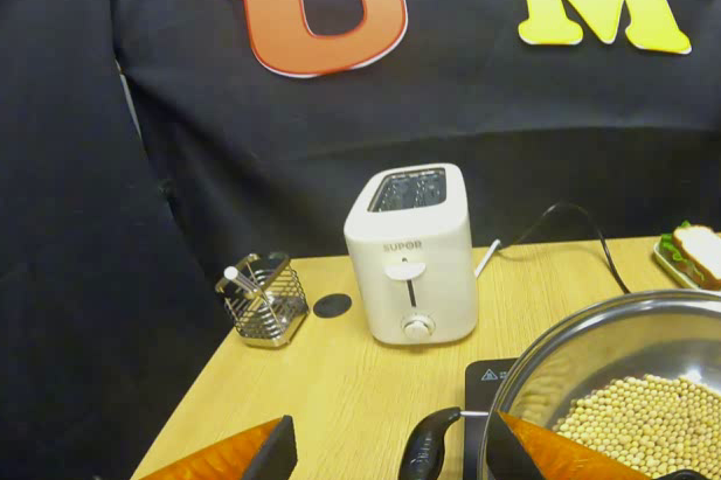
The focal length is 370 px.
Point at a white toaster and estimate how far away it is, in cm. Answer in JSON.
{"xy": [413, 250], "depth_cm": 31.0}
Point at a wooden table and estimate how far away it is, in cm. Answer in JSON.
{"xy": [342, 391], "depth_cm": 33.8}
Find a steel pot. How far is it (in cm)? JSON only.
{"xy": [706, 332], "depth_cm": 21.1}
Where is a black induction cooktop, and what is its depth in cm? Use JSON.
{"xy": [485, 377], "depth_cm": 27.6}
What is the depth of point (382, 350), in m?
0.384
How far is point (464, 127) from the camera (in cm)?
53.1
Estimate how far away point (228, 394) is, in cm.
34.1
